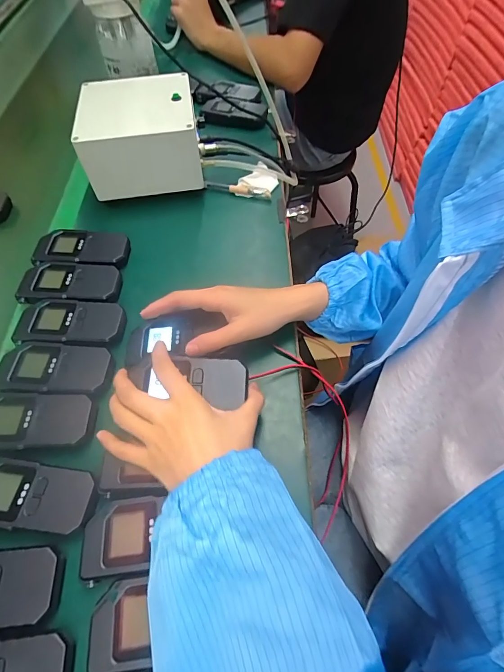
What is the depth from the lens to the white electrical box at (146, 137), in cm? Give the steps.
Edges: (72, 144), (197, 129)
Actual span across the line of sight ~ 19.1 cm
Span in the image = sqrt((197 - 72)**2 + (144 - 129)**2) = 126 px
Focal length ~ 360 px
Distance = focal length * actual span / span in the image = 360 * 19.1 / 126 = 54.6 cm
